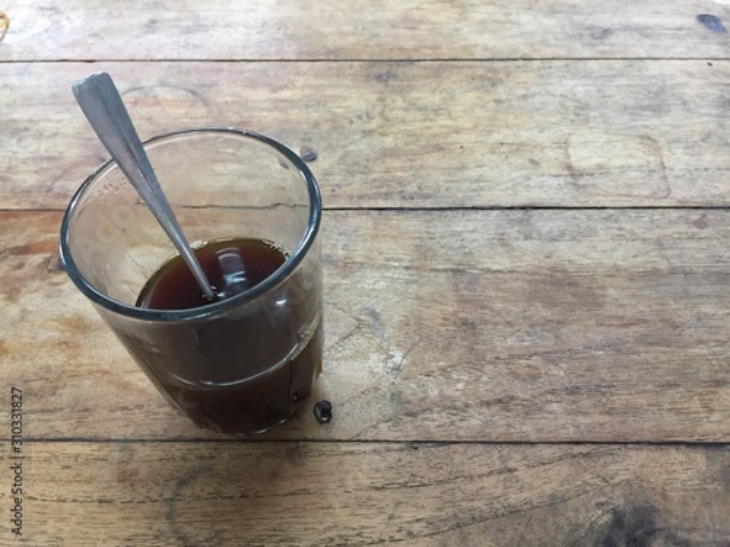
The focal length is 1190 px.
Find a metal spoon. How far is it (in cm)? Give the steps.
Pixel: (133, 161)
Opposite edges: (86, 79), (212, 301)
Apparent size = √((212 − 86)² + (301 − 79)²) = 255 px
Physical size ≈ 7.7 cm
Depth = focal length × physical size / apparent size = 1190 × 7.7 / 255 = 35.9 cm
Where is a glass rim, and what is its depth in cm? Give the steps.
Pixel: (208, 307)
Opposite edges: (70, 277), (319, 199)
Apparent size = √((319 − 70)² + (277 − 199)²) = 261 px
Physical size ≈ 7.7 cm
Depth = focal length × physical size / apparent size = 1190 × 7.7 / 261 = 35.1 cm
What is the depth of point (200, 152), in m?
0.41
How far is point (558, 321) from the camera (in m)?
0.44
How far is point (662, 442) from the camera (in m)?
0.40
